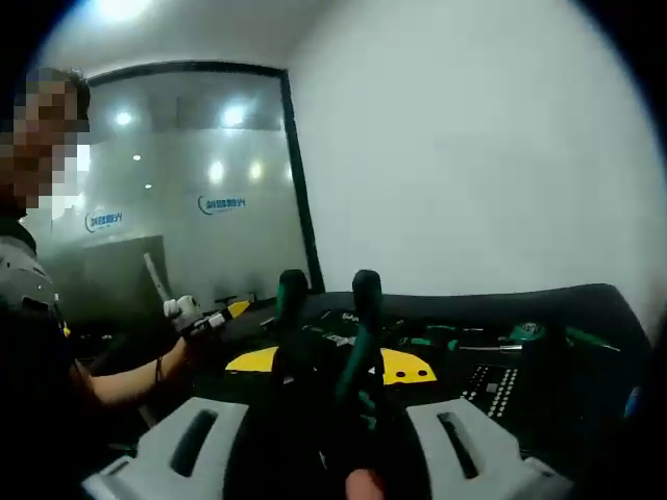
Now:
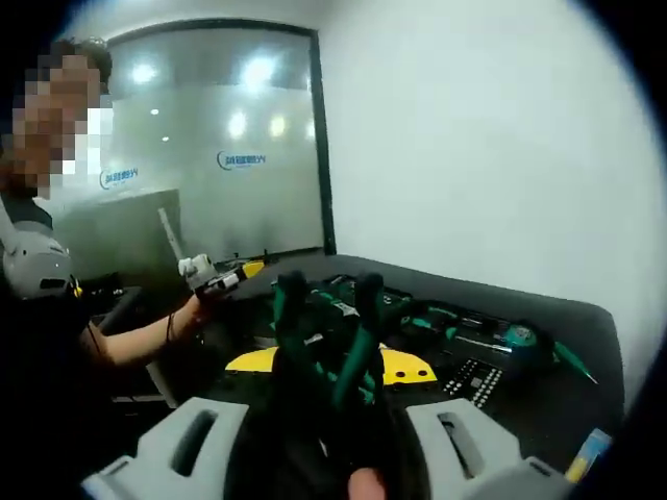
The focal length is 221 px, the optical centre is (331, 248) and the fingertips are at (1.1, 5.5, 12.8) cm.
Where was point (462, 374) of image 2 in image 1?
[474, 382]
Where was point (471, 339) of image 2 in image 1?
[476, 346]
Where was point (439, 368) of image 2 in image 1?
[447, 381]
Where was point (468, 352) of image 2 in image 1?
[476, 360]
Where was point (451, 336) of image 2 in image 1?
[454, 348]
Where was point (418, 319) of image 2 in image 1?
[416, 338]
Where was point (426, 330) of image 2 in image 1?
[427, 347]
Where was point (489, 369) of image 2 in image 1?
[503, 371]
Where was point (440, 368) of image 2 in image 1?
[449, 378]
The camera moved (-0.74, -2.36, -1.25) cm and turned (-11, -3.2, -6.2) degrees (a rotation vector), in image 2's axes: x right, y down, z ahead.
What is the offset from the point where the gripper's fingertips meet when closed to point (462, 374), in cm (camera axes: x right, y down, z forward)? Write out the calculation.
Same point in image 1: (474, 382)
Lens distortion: too large to triangulate
Estimated depth ≈ 19.6 cm
Right of the camera ≈ 15.5 cm
Down from the camera ≈ 14.9 cm
From the fingertips = (right, down, depth) - fingertips = (15.5, 14.9, 19.6) - (1.1, 5.5, 12.8) = (14.4, 9.4, 6.8) cm
Would the fingertips close on that exact spot? no
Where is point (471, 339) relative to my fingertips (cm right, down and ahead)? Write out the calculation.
Same point in image 1: (476, 346)
Lens distortion: too large to triangulate
Estimated depth ≈ 25.9 cm
Right of the camera ≈ 20.7 cm
Down from the camera ≈ 13.4 cm
From the fingertips = (right, down, depth) - fingertips = (20.7, 13.4, 25.9) - (1.1, 5.5, 12.8) = (19.6, 7.9, 13.1) cm
Would the fingertips close on that exact spot? no
